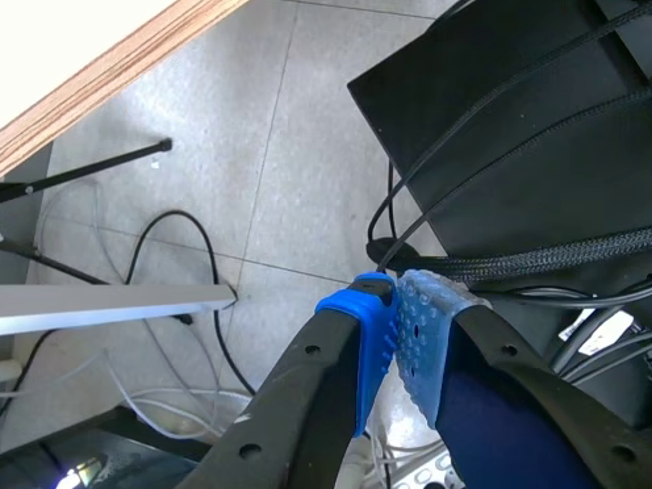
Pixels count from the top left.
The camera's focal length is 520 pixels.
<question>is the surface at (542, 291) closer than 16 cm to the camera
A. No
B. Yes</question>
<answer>A. No</answer>
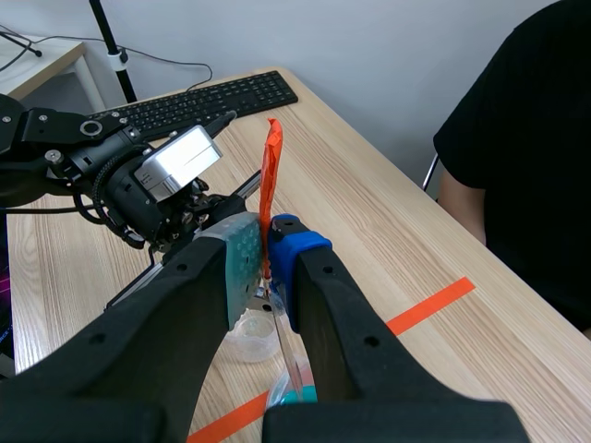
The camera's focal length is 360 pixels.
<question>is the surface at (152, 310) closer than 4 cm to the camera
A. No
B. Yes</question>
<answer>A. No</answer>
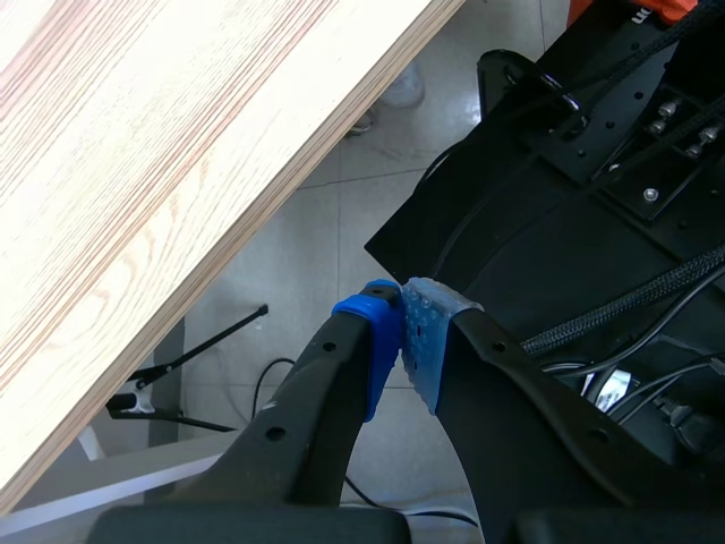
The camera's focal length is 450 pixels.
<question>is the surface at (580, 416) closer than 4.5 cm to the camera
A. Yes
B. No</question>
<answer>B. No</answer>
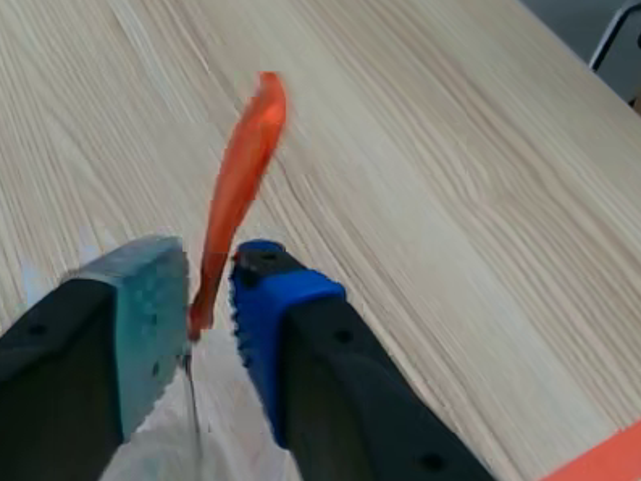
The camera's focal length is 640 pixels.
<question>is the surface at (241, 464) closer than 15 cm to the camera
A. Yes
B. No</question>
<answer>B. No</answer>
